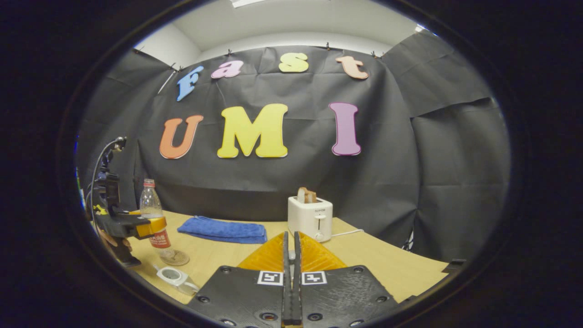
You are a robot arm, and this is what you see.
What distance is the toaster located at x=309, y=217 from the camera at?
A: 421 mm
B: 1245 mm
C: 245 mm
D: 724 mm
A
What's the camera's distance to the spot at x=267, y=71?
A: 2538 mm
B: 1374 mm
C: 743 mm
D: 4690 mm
C
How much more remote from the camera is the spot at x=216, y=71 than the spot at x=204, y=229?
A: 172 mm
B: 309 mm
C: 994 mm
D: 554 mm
B
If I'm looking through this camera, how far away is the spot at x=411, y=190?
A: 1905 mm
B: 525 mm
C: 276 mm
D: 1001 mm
B
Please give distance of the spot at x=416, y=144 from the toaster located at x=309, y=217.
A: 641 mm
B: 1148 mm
A
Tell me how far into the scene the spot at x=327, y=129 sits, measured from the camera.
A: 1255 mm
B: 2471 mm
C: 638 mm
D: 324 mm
C
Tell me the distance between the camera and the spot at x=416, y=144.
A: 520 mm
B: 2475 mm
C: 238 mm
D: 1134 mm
A
